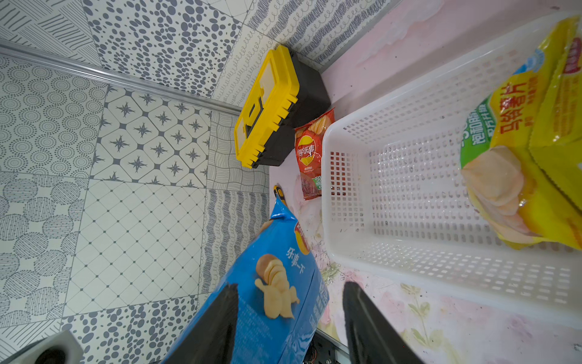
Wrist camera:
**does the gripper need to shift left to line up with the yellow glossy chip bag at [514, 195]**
No.

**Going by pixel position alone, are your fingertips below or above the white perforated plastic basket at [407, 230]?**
Below.

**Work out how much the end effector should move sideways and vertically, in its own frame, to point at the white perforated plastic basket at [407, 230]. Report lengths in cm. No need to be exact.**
Right by 22 cm and down by 16 cm.

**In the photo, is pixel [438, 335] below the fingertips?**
Yes.

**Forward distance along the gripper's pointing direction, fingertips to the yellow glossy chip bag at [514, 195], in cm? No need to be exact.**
7 cm.

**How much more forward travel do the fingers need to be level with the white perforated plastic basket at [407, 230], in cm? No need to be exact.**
24 cm.

